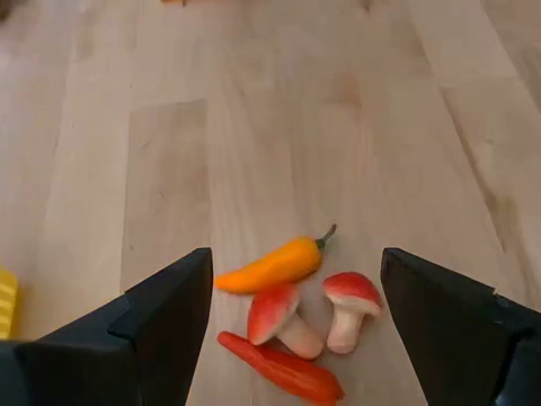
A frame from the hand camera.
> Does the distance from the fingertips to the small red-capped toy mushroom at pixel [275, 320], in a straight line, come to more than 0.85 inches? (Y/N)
Y
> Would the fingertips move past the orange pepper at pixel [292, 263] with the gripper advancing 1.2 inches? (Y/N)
N
